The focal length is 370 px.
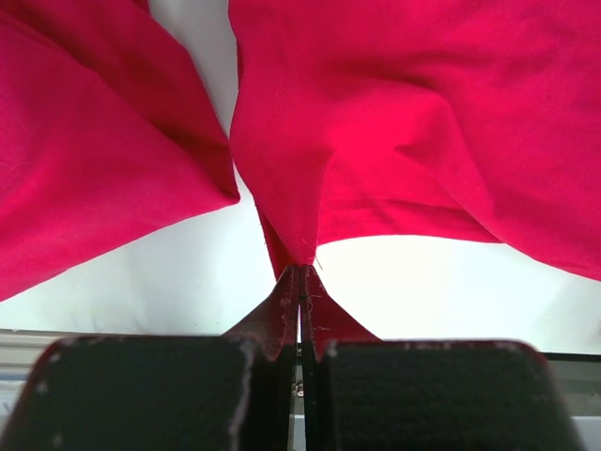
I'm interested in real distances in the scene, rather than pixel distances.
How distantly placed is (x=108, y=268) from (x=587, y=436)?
66.9 cm

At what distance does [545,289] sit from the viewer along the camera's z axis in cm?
31.1

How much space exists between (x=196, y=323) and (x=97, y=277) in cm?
8.4

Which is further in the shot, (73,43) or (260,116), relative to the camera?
(260,116)

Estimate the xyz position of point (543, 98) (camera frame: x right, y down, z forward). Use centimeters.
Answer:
(13.0, -7.1, 19.8)

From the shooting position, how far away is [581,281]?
308 mm

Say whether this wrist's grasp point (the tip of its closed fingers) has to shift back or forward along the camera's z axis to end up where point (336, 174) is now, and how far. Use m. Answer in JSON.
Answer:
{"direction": "forward", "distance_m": 0.067}

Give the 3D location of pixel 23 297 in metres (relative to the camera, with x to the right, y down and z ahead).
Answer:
(-0.206, 0.050, 0.266)

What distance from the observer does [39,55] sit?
128 millimetres

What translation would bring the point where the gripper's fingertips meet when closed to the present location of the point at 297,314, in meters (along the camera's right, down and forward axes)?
(0.000, 0.004, -0.054)

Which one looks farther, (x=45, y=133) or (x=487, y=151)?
(x=487, y=151)

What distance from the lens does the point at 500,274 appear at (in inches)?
11.56

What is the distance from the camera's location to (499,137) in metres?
0.213

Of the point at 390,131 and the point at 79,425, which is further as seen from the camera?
the point at 390,131

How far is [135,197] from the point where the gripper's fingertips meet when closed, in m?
0.088

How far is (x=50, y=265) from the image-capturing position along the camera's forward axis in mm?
190

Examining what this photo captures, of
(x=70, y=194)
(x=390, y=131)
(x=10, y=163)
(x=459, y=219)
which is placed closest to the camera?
(x=10, y=163)

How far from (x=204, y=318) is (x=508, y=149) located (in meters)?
0.249

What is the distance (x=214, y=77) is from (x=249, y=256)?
0.123 metres

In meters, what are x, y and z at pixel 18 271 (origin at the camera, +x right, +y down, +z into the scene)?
(-0.144, 0.021, 0.183)

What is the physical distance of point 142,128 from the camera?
15.8cm

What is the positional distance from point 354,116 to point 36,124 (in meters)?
0.138

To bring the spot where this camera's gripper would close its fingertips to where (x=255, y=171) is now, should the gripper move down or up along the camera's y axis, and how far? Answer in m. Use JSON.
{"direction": "up", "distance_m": 0.048}

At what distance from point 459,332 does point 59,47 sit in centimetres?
35.3

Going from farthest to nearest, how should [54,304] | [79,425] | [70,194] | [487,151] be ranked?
1. [54,304]
2. [487,151]
3. [70,194]
4. [79,425]

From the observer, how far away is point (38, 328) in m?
0.288

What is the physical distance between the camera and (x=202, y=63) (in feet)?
0.575
